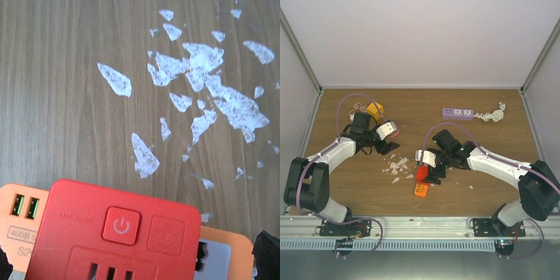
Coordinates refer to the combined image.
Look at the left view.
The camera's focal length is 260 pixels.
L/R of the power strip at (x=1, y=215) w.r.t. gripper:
Left.
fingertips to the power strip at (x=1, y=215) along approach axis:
5.3 centimeters.
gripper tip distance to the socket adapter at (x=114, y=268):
0.8 centimeters.
